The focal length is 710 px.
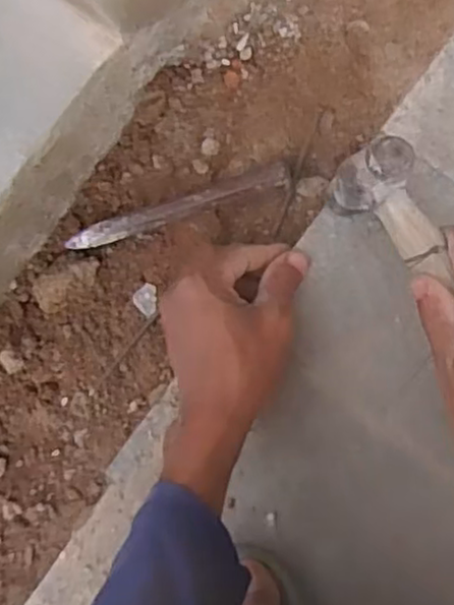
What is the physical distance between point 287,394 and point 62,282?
17.6cm

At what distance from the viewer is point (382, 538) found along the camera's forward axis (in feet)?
1.567

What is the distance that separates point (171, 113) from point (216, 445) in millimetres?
229

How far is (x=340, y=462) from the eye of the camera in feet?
1.573

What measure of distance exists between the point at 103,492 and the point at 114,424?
0.049 m

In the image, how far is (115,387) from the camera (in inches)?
20.51

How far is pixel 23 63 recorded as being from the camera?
17.47 inches

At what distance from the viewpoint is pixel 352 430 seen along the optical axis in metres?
0.475

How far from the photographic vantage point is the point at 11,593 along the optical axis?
56.2 centimetres

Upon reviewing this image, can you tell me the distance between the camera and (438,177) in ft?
1.456

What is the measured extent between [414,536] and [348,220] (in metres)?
0.211

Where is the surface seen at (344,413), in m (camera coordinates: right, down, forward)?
(0.078, 0.072, 0.475)

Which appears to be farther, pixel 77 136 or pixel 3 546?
pixel 3 546

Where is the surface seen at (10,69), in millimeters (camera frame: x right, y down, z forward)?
(-135, -147, 445)

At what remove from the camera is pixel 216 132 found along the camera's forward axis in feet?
1.576

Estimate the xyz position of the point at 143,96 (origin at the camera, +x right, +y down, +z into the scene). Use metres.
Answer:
(-0.058, -0.145, 0.491)

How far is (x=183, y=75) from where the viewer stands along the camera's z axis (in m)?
0.486

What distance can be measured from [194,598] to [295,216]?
0.251 metres

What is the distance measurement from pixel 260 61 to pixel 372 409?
0.800 feet
